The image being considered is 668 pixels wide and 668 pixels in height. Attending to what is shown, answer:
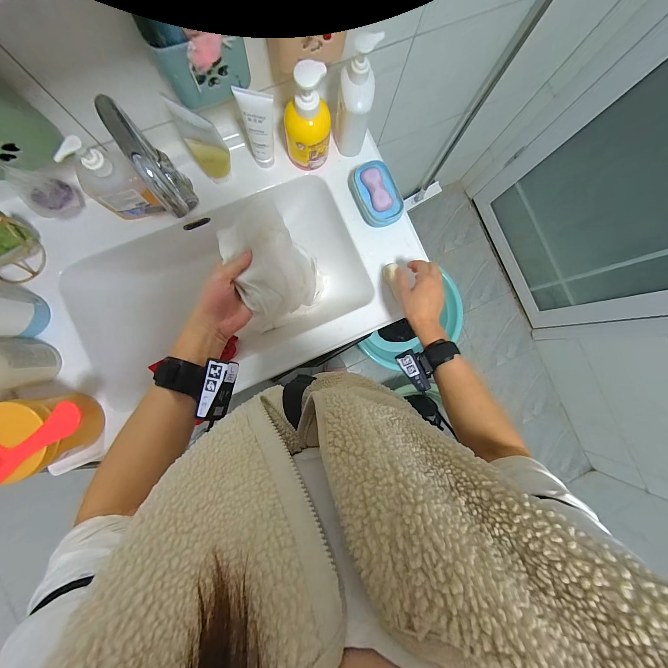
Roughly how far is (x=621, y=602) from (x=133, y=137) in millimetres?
534

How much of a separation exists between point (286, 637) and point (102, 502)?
23.6 centimetres

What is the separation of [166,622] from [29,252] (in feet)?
2.085

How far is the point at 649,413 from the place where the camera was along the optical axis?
42.05 inches

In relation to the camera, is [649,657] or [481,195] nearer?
[649,657]

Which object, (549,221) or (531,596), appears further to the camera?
(549,221)

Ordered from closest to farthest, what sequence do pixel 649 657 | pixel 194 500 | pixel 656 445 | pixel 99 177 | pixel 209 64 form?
pixel 649 657 < pixel 194 500 < pixel 209 64 < pixel 99 177 < pixel 656 445

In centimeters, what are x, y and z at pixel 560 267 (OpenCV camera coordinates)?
(91.8, -26.7, 118.0)

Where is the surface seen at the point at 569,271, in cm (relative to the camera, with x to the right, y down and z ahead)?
(93.5, -24.6, 115.5)

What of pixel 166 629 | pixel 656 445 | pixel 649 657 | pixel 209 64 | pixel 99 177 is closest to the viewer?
pixel 649 657

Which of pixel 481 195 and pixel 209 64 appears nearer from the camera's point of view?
pixel 209 64

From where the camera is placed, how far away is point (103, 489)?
0.276 metres

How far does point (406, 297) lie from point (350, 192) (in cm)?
26.5

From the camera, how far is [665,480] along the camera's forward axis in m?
1.099

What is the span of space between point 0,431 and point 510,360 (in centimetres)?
169.1

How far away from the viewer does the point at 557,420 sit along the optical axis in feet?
4.577

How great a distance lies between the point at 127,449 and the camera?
0.948 feet

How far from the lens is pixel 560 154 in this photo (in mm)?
1022

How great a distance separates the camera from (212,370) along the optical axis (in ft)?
1.079

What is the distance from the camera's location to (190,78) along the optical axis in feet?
1.246

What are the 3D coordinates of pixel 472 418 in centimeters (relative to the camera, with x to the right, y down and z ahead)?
(18.9, 11.6, 39.9)

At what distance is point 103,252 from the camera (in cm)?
58.9

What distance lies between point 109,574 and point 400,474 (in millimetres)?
179
